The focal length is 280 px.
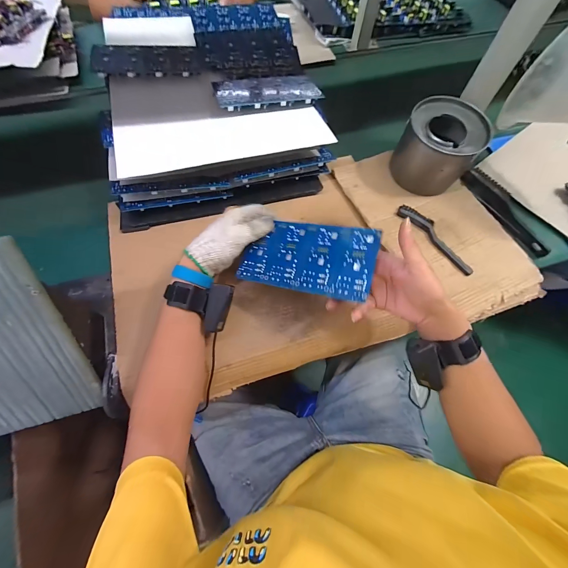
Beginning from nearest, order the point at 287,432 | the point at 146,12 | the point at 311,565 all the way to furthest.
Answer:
the point at 311,565 → the point at 287,432 → the point at 146,12

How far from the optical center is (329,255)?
375mm

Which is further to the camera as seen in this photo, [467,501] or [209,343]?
[209,343]

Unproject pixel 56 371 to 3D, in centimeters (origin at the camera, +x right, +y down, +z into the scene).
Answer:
(-29.5, 11.4, 35.7)

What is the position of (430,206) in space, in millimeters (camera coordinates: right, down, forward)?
(294, -154, 550)

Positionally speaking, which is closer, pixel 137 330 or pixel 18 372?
pixel 18 372

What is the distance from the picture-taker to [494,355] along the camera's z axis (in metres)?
1.469

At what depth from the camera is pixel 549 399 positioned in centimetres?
128.8

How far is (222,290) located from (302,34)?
2.923 ft

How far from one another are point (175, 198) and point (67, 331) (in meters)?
0.273

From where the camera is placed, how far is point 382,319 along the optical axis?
0.462 meters

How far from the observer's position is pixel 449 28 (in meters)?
0.855

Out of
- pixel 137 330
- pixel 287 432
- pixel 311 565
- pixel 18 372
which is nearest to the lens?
pixel 311 565

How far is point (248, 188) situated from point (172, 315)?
28.7 cm

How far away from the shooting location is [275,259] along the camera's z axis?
404 mm

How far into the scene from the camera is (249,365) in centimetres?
43.4

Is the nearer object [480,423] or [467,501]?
[467,501]

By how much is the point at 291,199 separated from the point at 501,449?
0.500 metres

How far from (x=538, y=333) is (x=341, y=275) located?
4.976 feet

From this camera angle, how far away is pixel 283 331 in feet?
1.473

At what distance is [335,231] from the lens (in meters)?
0.386

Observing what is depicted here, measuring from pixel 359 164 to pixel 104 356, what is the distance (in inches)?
23.29

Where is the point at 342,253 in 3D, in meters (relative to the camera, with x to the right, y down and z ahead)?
(0.078, -0.040, 0.368)
